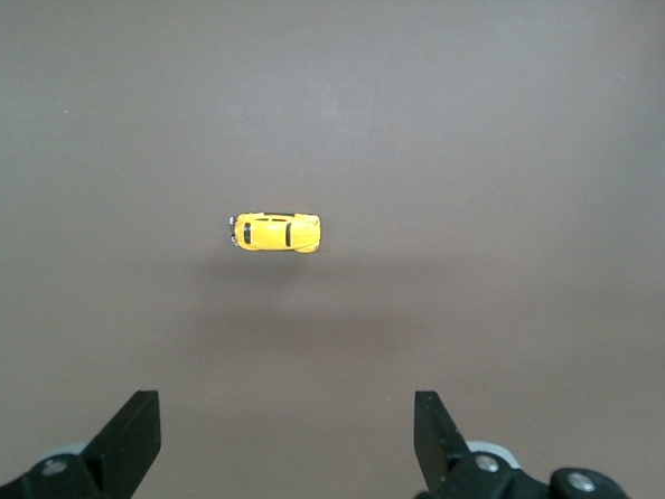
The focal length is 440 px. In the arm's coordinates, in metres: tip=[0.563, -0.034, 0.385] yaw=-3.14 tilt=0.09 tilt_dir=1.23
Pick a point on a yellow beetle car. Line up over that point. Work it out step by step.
Yellow beetle car: at (256, 231)
Spot straight below the gripper: (316, 233)
Error right in the picture ~ -0.071 m
Error up in the picture ~ 0.006 m
Picture right, in the arm's axes = (cos(yaw), sin(yaw)) = (cos(-3.14), sin(-3.14)) = (-1.000, -0.002)
Picture up, in the arm's axes = (-sin(yaw), cos(yaw)) = (0.002, -1.000)
Move = error right * picture right + error up * picture up = -0.071 * (-1.000, -0.002) + 0.006 * (0.002, -1.000) = (0.071, -0.006) m
Target = tip + move = (0.563, -0.034) + (0.071, -0.006) = (0.634, -0.040) m
Length of the move = sqrt(0.071**2 + (-0.006)**2) = 0.071 m
Lined up already (within 0.02 m)? 0.071 >= 0.02, so no
